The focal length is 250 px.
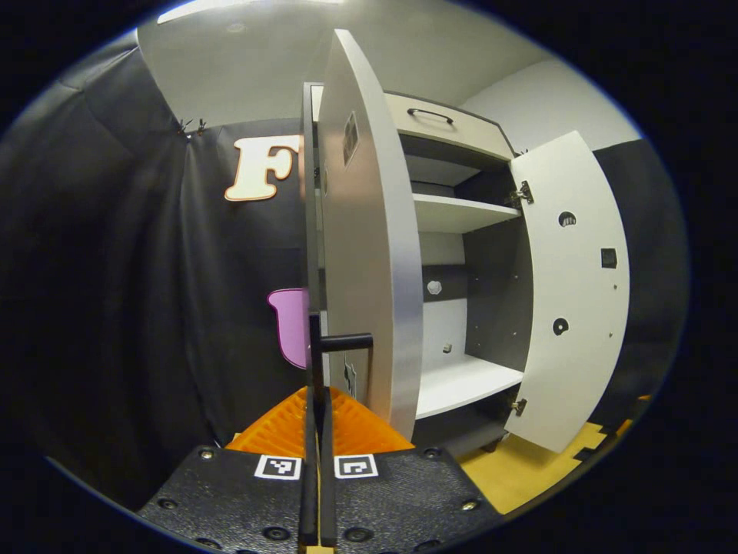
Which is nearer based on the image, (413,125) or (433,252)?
(413,125)

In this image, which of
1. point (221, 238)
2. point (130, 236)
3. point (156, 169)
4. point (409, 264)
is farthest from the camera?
point (221, 238)

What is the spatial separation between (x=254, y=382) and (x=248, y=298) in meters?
0.306

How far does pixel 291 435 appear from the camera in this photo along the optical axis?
3.11 inches

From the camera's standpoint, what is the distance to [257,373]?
64.8cm

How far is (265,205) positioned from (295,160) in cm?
20.0

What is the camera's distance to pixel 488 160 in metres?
0.485

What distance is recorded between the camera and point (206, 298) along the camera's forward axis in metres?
0.601

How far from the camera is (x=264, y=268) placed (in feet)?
2.177

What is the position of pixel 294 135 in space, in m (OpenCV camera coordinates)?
(-0.233, -0.571, 0.701)

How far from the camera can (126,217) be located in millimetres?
314

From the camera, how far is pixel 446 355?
73.3cm

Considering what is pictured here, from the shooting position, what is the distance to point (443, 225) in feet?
2.030

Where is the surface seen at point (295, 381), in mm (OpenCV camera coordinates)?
(-221, 380, 694)

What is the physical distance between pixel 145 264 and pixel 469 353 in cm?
98.2

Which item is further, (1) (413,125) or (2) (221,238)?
(2) (221,238)

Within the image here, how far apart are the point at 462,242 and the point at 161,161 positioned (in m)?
0.949

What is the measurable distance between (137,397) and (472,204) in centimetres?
84.5

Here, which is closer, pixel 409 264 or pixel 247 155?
pixel 409 264

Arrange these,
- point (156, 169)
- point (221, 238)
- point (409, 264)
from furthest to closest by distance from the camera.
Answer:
point (221, 238) > point (156, 169) > point (409, 264)

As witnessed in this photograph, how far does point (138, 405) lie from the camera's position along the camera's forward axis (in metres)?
0.276

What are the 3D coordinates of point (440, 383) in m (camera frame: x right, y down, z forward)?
(0.188, 0.290, 0.536)

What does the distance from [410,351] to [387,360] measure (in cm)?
1.3
